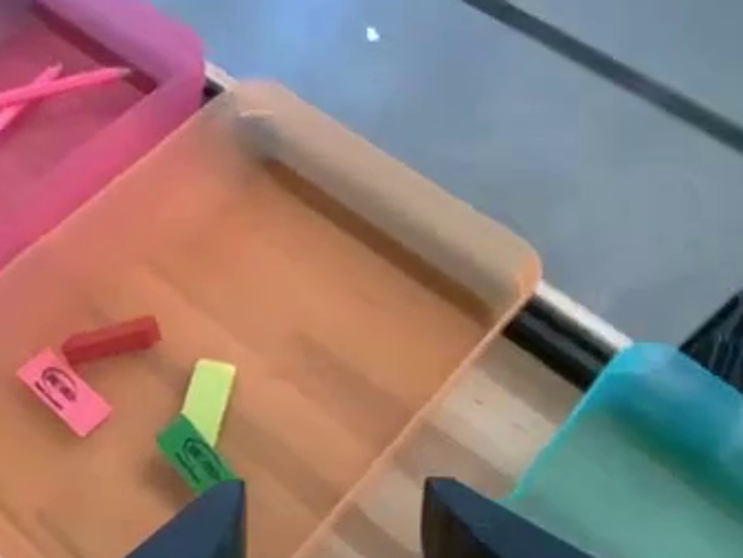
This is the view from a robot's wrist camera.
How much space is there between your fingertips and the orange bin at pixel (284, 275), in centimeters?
roughly 29.9 centimeters

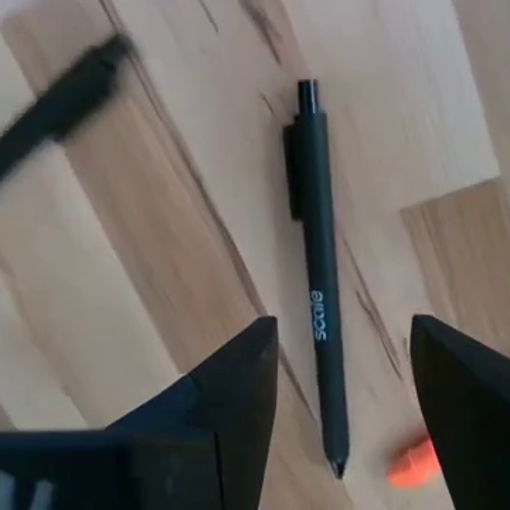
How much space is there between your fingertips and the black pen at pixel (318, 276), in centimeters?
roughly 4.4 centimeters

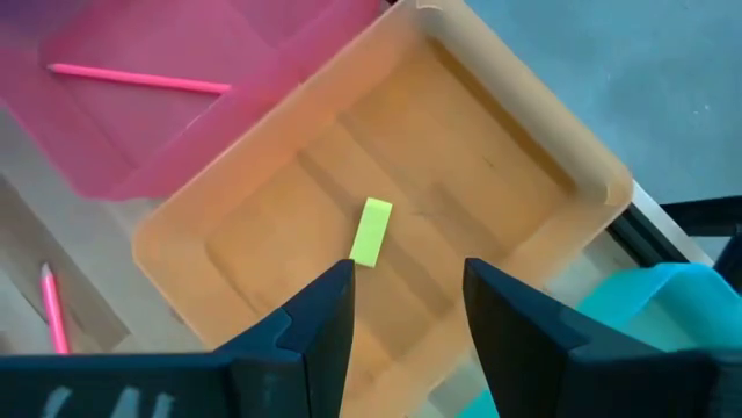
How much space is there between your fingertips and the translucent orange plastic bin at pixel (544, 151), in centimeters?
roughly 21.8 centimeters

